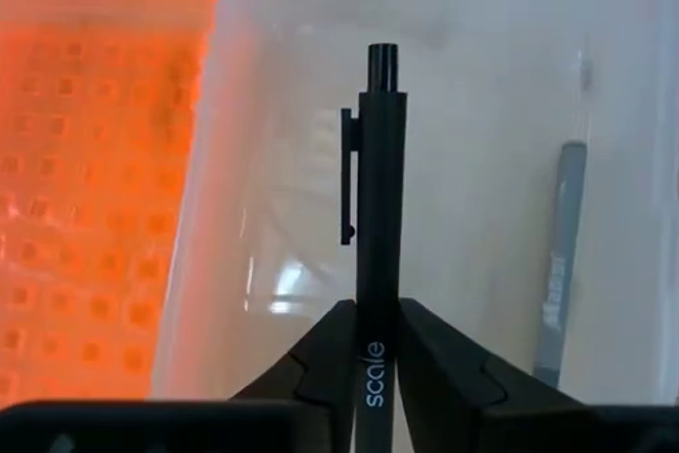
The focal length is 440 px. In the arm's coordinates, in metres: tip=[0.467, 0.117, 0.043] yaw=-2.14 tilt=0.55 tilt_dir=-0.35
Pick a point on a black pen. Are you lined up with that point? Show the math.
Black pen: pixel (376, 201)
Where the gripper would land: (379, 322)
Offset right in the picture: about 0.001 m
Offset up in the picture: about 0.024 m
Picture right, in the arm's axes = (cos(yaw), sin(yaw)) = (cos(-2.14), sin(-2.14)) = (-0.539, -0.842)
Picture up, in the arm's axes = (-sin(yaw), cos(yaw)) = (0.842, -0.539)
Move = offset right * picture right + offset up * picture up = 0.001 * (-0.539, -0.842) + 0.024 * (0.842, -0.539) = (0.020, -0.014) m
Goal = tip + move = (0.467, 0.117) + (0.020, -0.014) = (0.487, 0.103) m
Length of the move = sqrt(0.020^2 + (-0.014)^2) = 0.024 m
Lined up (within 0.02 m)? 0.024 >= 0.02, so no
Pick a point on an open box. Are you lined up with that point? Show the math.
Open box: pixel (470, 201)
Where the gripper would land: (379, 322)
Offset right in the picture: about 0.032 m
Offset up in the picture: about 0.044 m
Picture right, in the arm's axes = (cos(yaw), sin(yaw)) = (cos(-2.14), sin(-2.14)) = (-0.539, -0.842)
Picture up, in the arm's axes = (-sin(yaw), cos(yaw)) = (0.842, -0.539)
Move = offset right * picture right + offset up * picture up = 0.032 * (-0.539, -0.842) + 0.044 * (0.842, -0.539) = (0.020, -0.051) m
Goal = tip + move = (0.467, 0.117) + (0.020, -0.051) = (0.487, 0.066) m
Length of the move = sqrt(0.020^2 + (-0.051)^2) = 0.055 m
Lined up (within 0.02 m)? 0.055 >= 0.02, so no
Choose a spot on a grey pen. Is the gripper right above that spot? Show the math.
Grey pen: pixel (560, 255)
Where the gripper would land: (379, 322)
Offset right in the picture: about 0.062 m
Offset up in the picture: about 0.024 m
Picture right, in the arm's axes = (cos(yaw), sin(yaw)) = (cos(-2.14), sin(-2.14)) = (-0.539, -0.842)
Picture up, in the arm's axes = (-sin(yaw), cos(yaw)) = (0.842, -0.539)
Move = offset right * picture right + offset up * picture up = 0.062 * (-0.539, -0.842) + 0.024 * (0.842, -0.539) = (-0.013, -0.065) m
Goal = tip + move = (0.467, 0.117) + (-0.013, -0.065) = (0.454, 0.052) m
Length of the move = sqrt((-0.013)^2 + (-0.065)^2) = 0.066 m
Lined up (within 0.02 m)? 0.066 >= 0.02, so no
